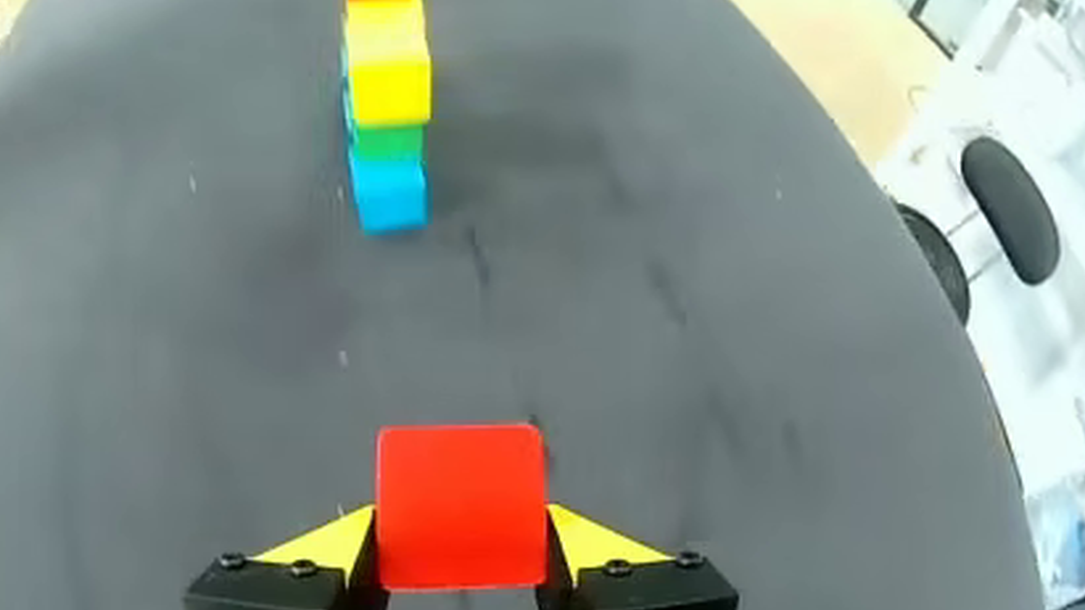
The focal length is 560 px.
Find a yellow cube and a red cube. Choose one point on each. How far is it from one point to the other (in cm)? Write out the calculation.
Yellow cube: at (386, 27), depth ≈ 19.9 cm
Red cube: at (460, 489), depth ≈ 9.2 cm
Offset in the image plane ≈ 14.8 cm
Depth offset = 19.9 − 9.2 = 10.7 cm
Total distance = √(offset in the image plane² + depth offset²) = √(14.8² + 10.7²) = 18.3 cm
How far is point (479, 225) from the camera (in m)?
0.265
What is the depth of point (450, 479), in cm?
9.3
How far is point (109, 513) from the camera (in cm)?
18.6
